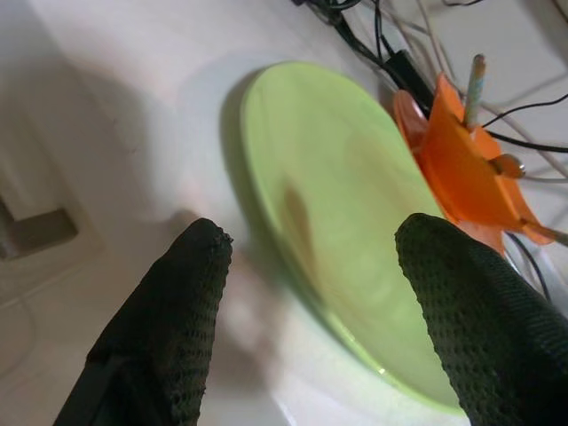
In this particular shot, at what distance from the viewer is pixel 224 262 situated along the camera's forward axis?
0.316 feet

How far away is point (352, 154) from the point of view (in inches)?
9.72

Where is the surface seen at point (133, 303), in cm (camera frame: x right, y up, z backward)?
(-2.7, -1.6, -6.4)

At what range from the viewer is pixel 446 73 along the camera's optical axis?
0.542 meters

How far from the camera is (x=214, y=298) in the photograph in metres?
0.085

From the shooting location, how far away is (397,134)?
0.308 m

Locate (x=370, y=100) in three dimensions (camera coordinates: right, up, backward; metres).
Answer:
(0.068, 0.091, -0.286)

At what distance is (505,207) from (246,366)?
0.282 metres

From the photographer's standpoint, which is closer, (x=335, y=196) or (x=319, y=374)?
(x=319, y=374)

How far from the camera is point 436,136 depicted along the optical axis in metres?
0.348

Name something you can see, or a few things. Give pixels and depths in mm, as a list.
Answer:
- green plate [337,214]: 191 mm

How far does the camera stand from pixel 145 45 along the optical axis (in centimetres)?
16.5

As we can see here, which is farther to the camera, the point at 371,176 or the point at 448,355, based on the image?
the point at 371,176

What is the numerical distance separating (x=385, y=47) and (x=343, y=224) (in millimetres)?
437

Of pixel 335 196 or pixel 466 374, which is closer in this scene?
pixel 466 374

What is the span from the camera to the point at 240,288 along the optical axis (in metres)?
0.137

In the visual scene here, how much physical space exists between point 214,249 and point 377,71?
0.443 meters
